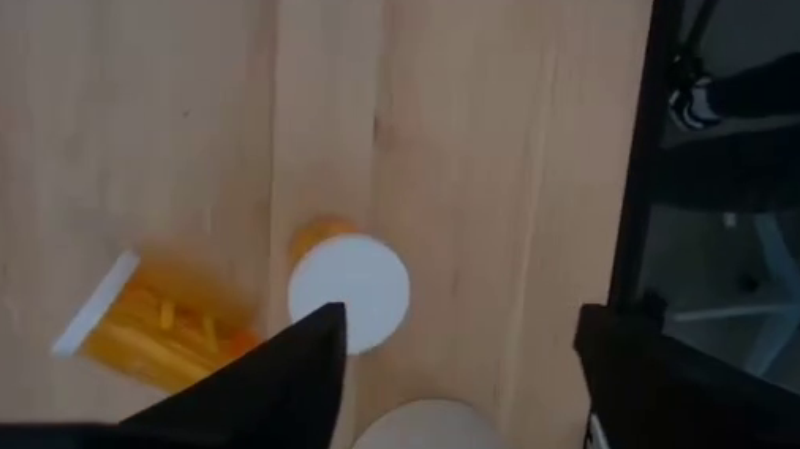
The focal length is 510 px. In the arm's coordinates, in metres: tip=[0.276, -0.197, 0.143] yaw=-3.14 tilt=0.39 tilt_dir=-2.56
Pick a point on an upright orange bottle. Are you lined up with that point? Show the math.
Upright orange bottle: at (347, 286)
Spot straight below the gripper: (380, 265)
Offset right in the picture ≈ -0.012 m
Offset up in the picture ≈ -0.007 m
Picture right, in the arm's axes = (cos(yaw), sin(yaw)) = (cos(-3.14), sin(-3.14)) = (-1.000, -0.002)
Picture up, in the arm's axes = (-sin(yaw), cos(yaw)) = (0.002, -1.000)
Move = offset right × picture right + offset up × picture up = -0.012 × (-1.000, -0.002) + (-0.007) × (0.002, -1.000) = (0.012, 0.007) m
Target = tip + move = (0.276, -0.197) + (0.012, 0.007) = (0.288, -0.190) m
Length of the move = √(0.012² + 0.007²) = 0.014 m
Lined up (within 0.02 m)? 0.014 < 0.02, so yes
